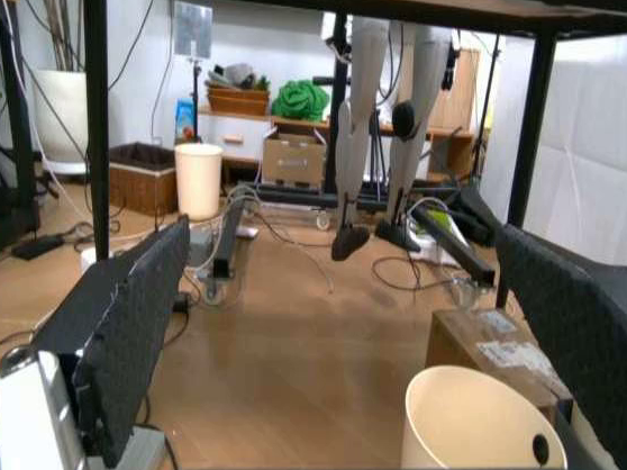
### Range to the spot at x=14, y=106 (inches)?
56.9 in

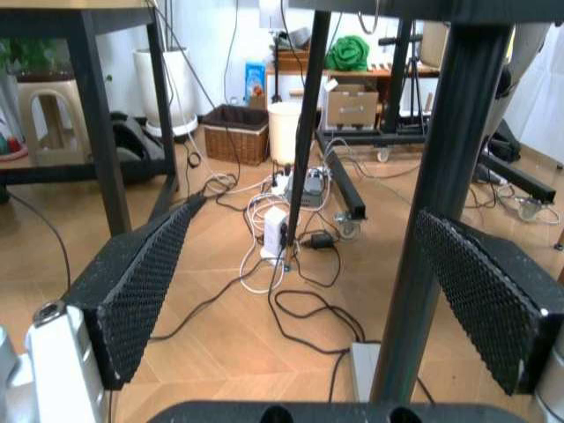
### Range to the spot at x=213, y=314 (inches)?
39.6 in

